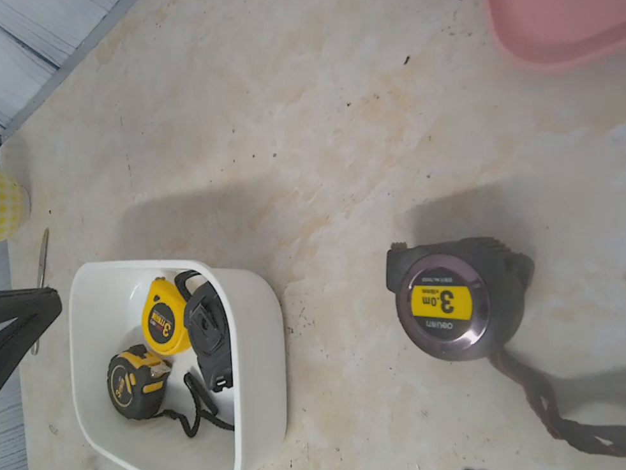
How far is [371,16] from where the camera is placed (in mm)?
285

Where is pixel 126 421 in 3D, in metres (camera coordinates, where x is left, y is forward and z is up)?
(0.187, 0.417, -0.172)

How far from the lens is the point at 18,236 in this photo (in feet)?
2.197

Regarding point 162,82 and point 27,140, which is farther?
point 27,140

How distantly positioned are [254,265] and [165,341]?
0.104 meters

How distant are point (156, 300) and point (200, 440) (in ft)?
0.399

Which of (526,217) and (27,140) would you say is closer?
(526,217)

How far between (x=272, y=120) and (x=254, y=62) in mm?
50

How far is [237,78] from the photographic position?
360 millimetres

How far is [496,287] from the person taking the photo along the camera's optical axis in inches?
8.26

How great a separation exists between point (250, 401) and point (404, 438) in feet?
0.334

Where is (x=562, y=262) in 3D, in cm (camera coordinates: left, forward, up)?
(-12.6, 22.5, -1.3)

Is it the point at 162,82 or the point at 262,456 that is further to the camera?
the point at 162,82

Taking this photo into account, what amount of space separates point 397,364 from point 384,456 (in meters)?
0.060

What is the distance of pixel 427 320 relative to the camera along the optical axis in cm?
23.0

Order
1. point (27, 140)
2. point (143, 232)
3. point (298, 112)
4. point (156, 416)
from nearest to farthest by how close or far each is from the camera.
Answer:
1. point (298, 112)
2. point (156, 416)
3. point (143, 232)
4. point (27, 140)

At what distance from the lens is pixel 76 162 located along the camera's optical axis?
541 millimetres

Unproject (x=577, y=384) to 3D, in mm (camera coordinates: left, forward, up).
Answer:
(-131, 222, -69)

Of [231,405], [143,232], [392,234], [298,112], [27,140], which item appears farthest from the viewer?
[27,140]

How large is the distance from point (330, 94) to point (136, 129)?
250mm

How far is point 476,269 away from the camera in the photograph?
0.213 metres

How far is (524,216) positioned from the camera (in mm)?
235

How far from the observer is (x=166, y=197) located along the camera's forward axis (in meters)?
0.424
